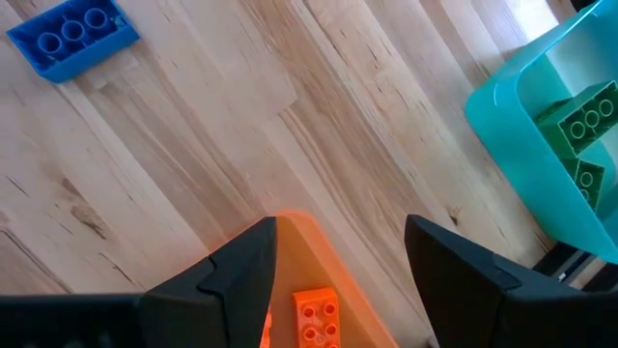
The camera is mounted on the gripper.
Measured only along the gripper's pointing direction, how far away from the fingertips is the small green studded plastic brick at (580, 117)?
Counting only the direction the gripper points, the small green studded plastic brick at (580, 117) is ahead of the jaw tips by 6.0 in.

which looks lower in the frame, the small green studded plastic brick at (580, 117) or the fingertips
In the frame, the fingertips appear lower than the small green studded plastic brick at (580, 117).

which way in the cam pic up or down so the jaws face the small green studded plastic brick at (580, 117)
In image space, the end effector points at the small green studded plastic brick at (580, 117) after moving up.

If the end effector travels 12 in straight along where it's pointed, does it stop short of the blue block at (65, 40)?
no

